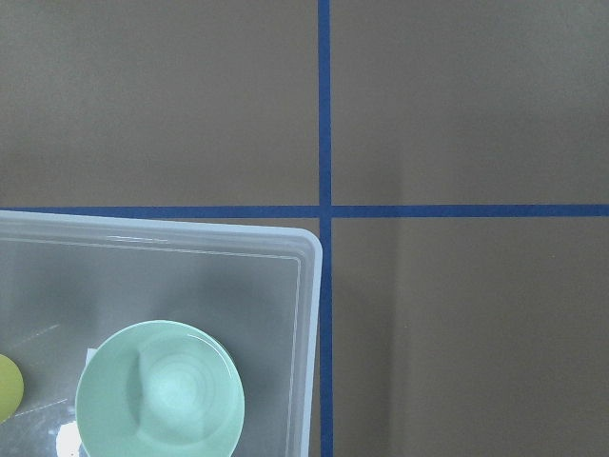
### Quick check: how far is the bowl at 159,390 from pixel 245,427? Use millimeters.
~75 millimeters

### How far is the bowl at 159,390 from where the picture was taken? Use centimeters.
~35.4 centimeters

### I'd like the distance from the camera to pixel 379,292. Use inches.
~14.0 inches

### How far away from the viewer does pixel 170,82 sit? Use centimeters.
~37.2 centimeters

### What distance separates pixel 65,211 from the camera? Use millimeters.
~368 millimeters

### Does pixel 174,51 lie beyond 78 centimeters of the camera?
no

